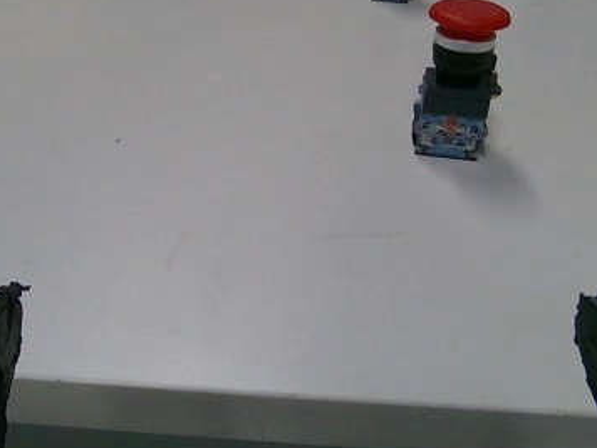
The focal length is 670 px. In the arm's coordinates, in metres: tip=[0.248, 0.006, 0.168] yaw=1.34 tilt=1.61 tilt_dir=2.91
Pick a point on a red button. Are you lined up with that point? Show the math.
Red button: at (467, 17)
Spot straight below the gripper: below the image
Error right in the image ≈ 0.099 m
Error up in the image ≈ 0.229 m
Image right, in the arm's axes = (cos(yaw), sin(yaw)) = (cos(1.34), sin(1.34)) = (0.229, 0.973)
Image up, in the arm's axes = (-sin(yaw), cos(yaw)) = (-0.973, 0.229)
Move = error right × image right + error up × image up = 0.099 × (0.229, 0.973) + 0.229 × (-0.973, 0.229) = (-0.200, 0.149) m
Goal = tip + move = (0.248, 0.006) + (-0.200, 0.149) = (0.048, 0.155) m
Length of the move = √((-0.200)² + 0.149²) = 0.249 m
Lined up (within 0.02 m)? 0.249 ≥ 0.02, so no
